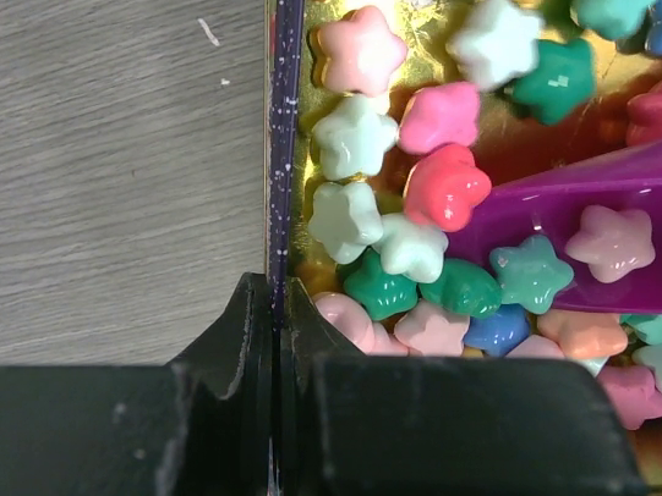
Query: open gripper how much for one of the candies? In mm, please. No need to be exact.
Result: 23
